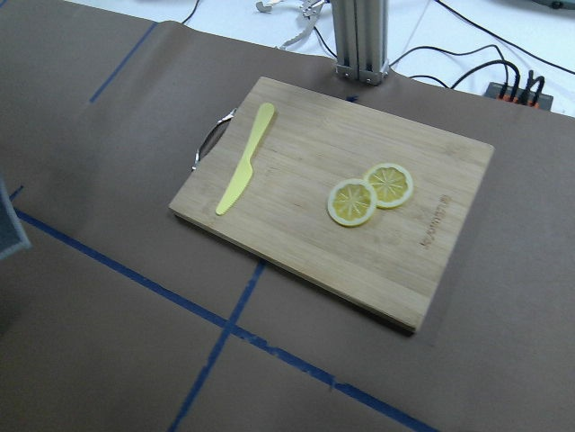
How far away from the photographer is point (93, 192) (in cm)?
58.5

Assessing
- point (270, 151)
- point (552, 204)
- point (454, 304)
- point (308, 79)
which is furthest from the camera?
point (308, 79)

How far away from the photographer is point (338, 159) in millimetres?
516

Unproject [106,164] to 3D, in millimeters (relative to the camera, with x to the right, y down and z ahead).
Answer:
(-265, -73, 605)

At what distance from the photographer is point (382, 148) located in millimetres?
511

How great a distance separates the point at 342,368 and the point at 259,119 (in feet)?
1.098

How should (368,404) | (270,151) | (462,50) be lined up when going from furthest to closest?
(462,50), (270,151), (368,404)

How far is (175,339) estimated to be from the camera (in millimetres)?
465

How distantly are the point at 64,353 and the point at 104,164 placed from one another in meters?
0.265

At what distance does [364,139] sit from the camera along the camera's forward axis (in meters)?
0.523

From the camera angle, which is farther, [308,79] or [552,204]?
[308,79]

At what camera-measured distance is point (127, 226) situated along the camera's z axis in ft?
1.797

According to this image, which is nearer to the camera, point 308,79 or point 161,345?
point 161,345

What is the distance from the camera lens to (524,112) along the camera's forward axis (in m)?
0.514

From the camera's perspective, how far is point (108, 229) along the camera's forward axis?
0.551 m

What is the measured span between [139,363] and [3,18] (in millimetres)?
802

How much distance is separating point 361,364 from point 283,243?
0.505ft

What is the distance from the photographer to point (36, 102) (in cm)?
70.1

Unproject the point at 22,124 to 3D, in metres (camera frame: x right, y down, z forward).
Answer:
(-0.438, -0.148, 0.681)

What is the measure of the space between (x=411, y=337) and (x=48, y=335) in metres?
0.419

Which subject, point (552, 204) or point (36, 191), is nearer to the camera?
point (552, 204)

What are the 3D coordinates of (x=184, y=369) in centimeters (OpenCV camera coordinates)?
(-11.2, 16.6, 44.7)

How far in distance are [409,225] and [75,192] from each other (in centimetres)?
45.9
